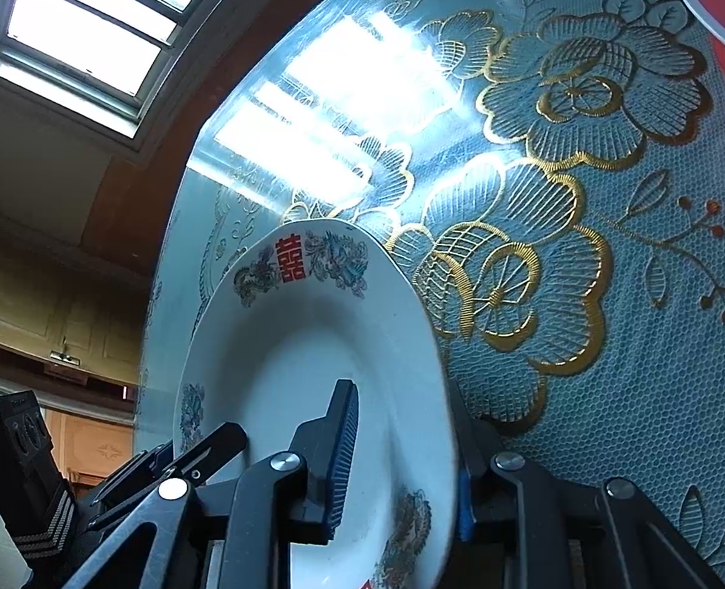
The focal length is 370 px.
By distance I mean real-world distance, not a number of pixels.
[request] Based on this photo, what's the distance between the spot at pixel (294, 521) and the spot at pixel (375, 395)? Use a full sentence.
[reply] The actual distance between the spot at pixel (294, 521) and the spot at pixel (375, 395) is close to 71 millimeters.
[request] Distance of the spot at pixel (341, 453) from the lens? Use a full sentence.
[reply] The image puts the spot at pixel (341, 453) at a depth of 90 millimeters.
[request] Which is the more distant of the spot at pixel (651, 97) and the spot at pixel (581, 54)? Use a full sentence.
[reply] Between the spot at pixel (651, 97) and the spot at pixel (581, 54), the greater distance from the camera belongs to the spot at pixel (581, 54).
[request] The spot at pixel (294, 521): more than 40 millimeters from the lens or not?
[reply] yes
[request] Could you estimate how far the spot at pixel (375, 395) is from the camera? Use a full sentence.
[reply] From the viewpoint of this photo, the spot at pixel (375, 395) is 134 millimeters away.
